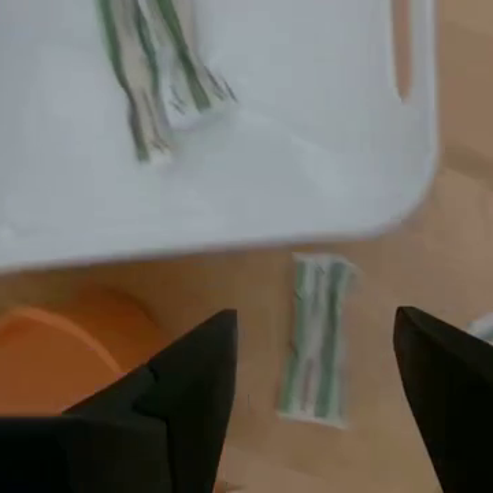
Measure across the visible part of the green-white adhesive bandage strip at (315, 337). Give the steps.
True size: about 8.6 cm
Endpoints: (310, 421), (320, 255)
Size in the image = sqrt((320 - 310)^2 + (421 - 255)^2) = 166 px
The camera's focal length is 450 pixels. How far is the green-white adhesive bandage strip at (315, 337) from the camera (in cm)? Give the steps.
Distance = focal length * true size / size in the image = 450 * 8.6 / 166 = 23.3 cm
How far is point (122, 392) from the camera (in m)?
0.064
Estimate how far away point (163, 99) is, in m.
0.201
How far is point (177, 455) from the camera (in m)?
0.061
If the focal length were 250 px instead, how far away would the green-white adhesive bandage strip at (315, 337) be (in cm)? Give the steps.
Distance = focal length * true size / size in the image = 250 * 8.6 / 166 = 13.0 cm
